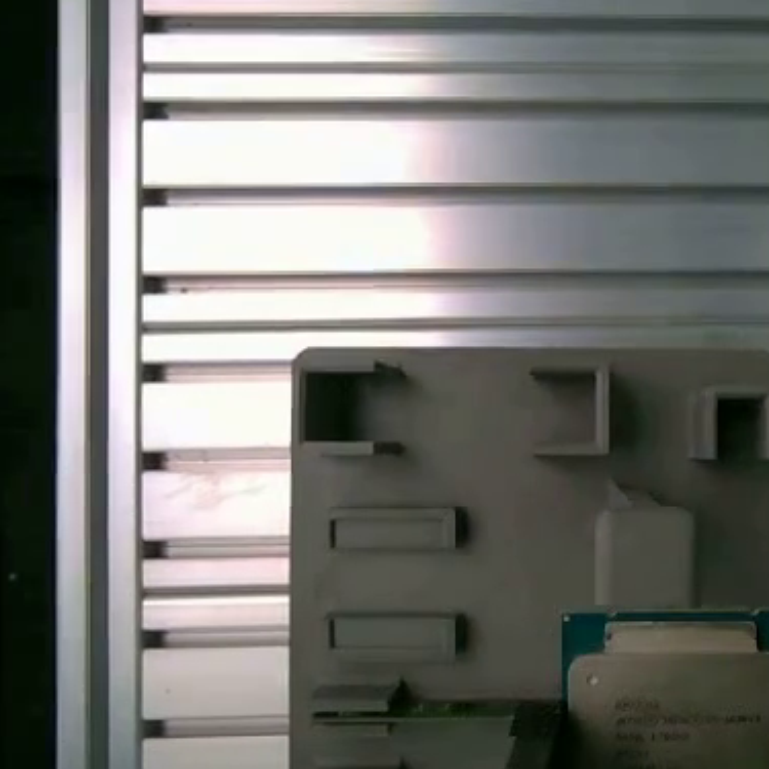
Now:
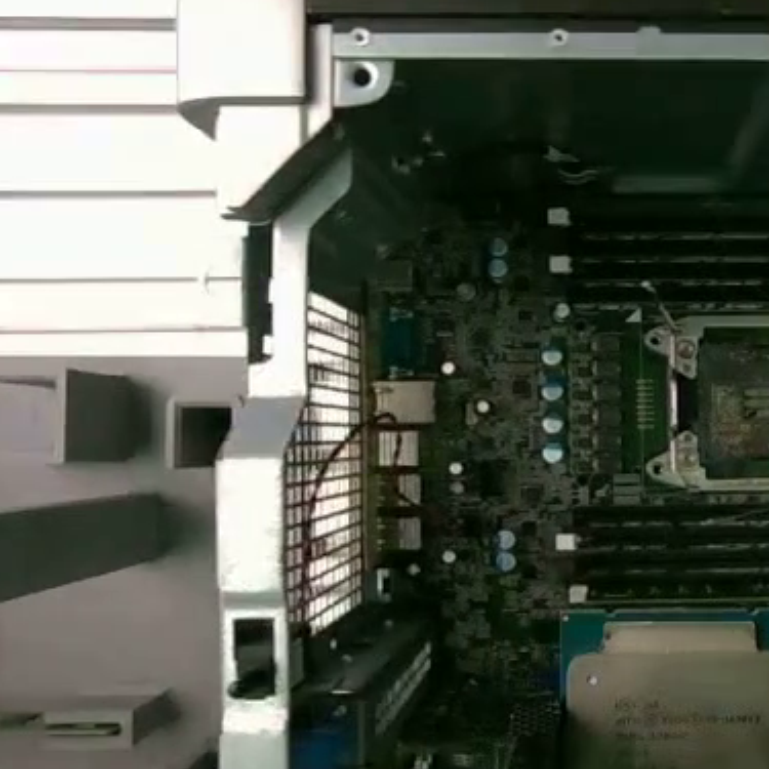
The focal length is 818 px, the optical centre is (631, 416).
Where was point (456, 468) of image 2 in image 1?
out of view
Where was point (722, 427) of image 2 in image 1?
out of view
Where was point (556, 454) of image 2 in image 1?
out of view
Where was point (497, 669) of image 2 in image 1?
out of view
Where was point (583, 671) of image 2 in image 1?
moved
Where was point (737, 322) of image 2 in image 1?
out of view
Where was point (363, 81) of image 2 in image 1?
out of view
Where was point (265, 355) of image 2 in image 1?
out of view
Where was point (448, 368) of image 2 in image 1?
out of view
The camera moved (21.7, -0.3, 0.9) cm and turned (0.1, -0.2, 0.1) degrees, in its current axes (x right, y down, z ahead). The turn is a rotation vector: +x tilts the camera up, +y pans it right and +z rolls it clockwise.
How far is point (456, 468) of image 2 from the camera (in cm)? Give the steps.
In image 1: out of view, so can't triangulate
Depth by eye ≈ 33.9 cm
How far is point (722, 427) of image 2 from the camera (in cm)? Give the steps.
In image 1: out of view, so can't triangulate
Depth by eye ≈ 35.4 cm
